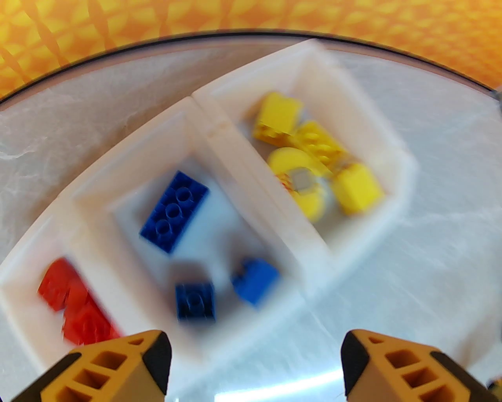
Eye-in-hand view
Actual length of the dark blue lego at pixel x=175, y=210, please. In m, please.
About 0.063 m, I think.

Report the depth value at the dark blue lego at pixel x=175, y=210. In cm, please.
Estimated at 21.5 cm.

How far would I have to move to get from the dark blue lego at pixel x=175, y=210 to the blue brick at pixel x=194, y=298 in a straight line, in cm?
Approximately 7.5 cm.

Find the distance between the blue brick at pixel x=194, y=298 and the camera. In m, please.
Around 0.205 m.

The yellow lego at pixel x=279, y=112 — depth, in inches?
I'd estimate 8.8 in.

